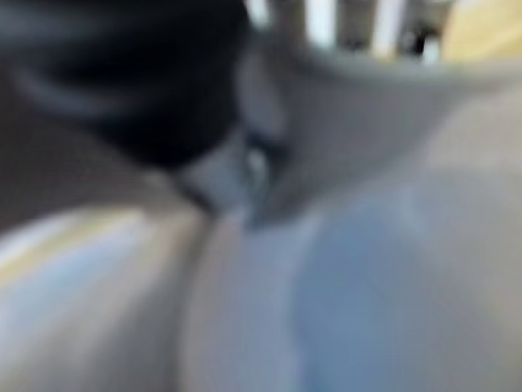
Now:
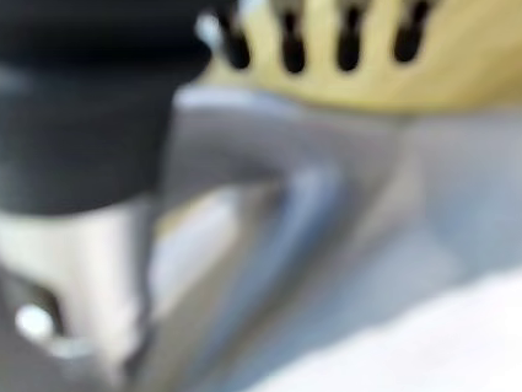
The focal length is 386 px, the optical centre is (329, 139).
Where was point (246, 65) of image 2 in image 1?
moved
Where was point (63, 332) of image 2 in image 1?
moved
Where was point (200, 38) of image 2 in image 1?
on the gripper
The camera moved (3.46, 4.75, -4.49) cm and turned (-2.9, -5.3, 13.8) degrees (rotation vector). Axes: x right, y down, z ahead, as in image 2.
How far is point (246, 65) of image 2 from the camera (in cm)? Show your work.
In image 1: it moved, so can't triangulate
Depth by eye ≈ 13.0 cm
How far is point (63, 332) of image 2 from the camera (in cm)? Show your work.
In image 1: it moved, so can't triangulate
Depth by eye ≈ 8.9 cm
